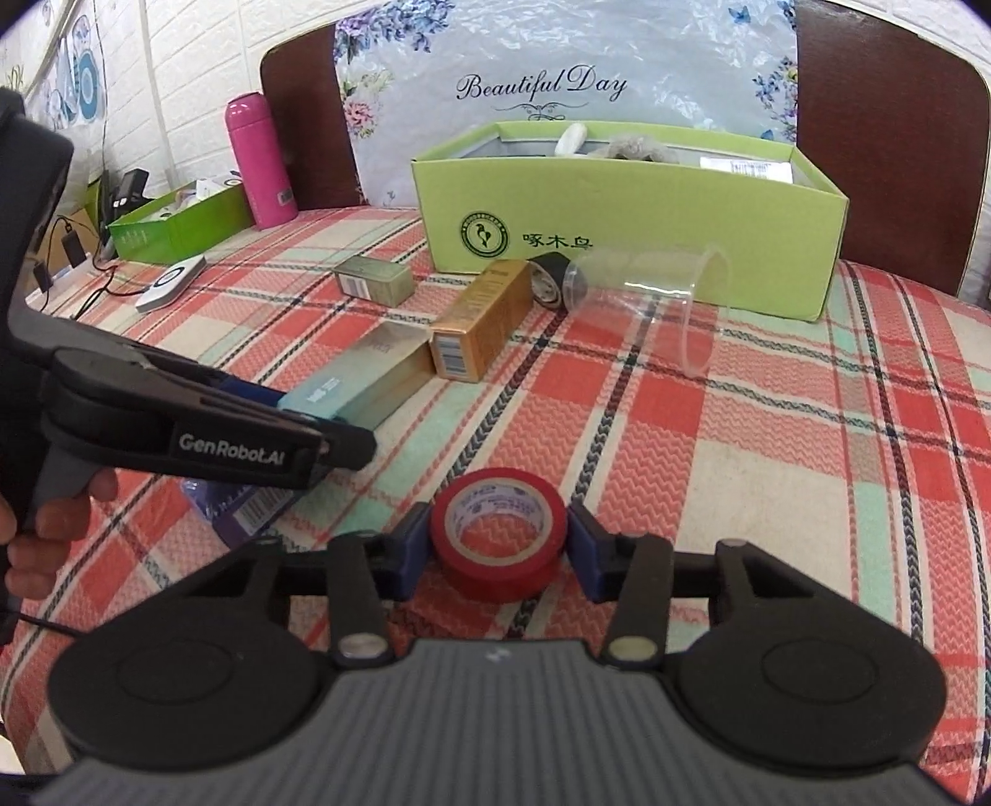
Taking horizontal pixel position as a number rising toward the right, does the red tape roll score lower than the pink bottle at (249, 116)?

no

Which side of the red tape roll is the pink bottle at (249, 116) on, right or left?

left

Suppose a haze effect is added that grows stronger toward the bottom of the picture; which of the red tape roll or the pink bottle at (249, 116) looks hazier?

the red tape roll

